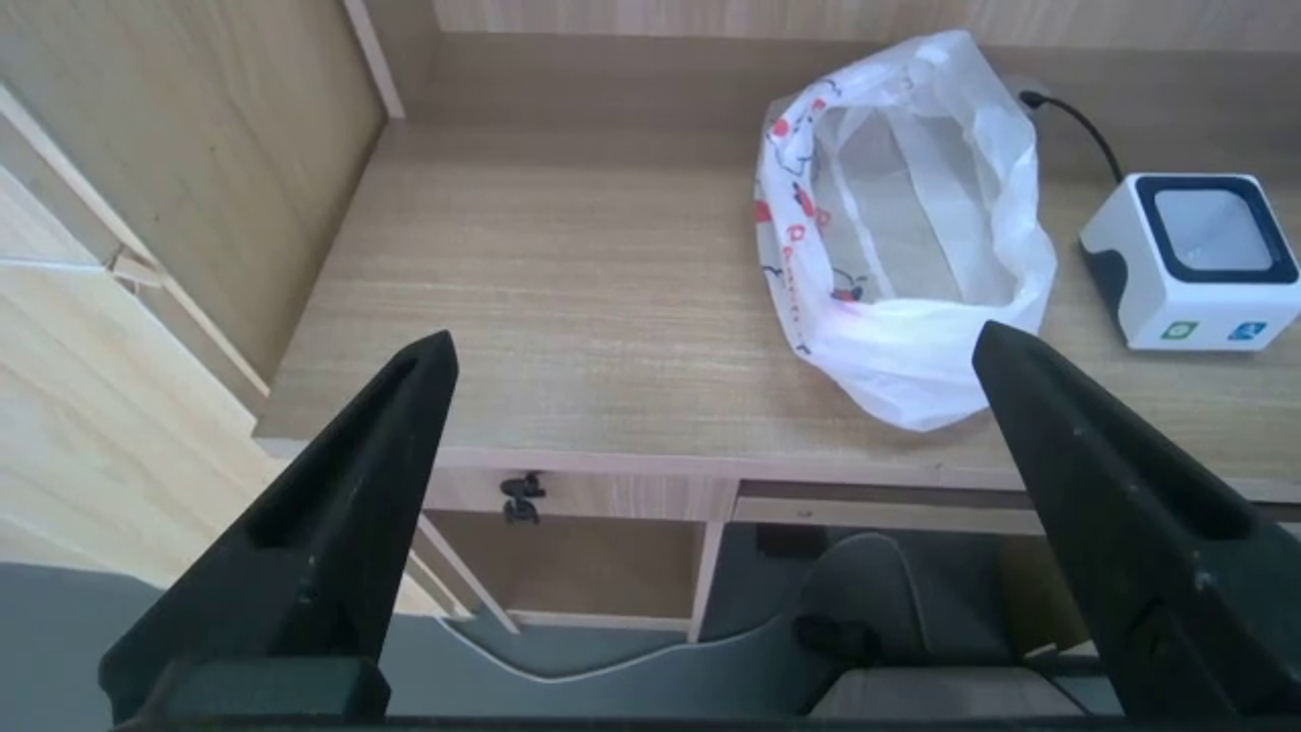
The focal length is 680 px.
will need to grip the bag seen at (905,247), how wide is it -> I'd put it at 8.2in.
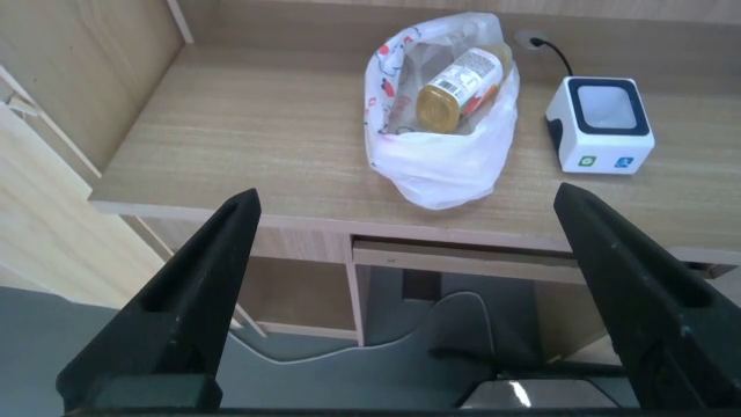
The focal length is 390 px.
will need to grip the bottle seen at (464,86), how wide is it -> I'd put it at 2.6in.
